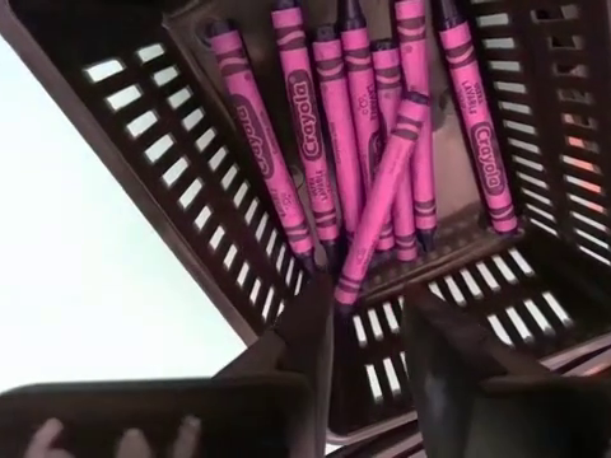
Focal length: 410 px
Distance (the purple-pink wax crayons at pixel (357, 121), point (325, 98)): 12 millimetres.
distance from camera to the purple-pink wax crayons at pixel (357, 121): 129 millimetres.
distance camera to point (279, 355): 67 millimetres.
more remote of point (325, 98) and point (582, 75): Point (325, 98).
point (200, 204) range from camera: 111 millimetres.
